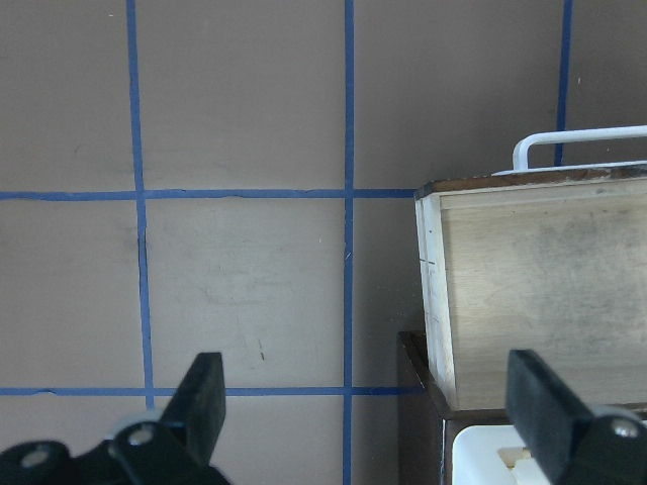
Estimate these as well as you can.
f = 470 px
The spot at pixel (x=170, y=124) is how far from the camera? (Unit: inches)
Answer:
Its depth is about 20.8 in.
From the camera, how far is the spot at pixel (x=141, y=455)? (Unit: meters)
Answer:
I'd estimate 0.092 m.
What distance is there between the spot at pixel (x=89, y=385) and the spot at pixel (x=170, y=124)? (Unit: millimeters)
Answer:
It comes to 323 mm.
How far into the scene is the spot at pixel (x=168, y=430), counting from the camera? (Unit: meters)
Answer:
Roughly 0.103 m from the viewpoint.
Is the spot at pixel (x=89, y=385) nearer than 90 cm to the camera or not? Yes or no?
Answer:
yes
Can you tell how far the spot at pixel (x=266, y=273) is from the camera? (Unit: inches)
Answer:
Depth: 21.6 in.
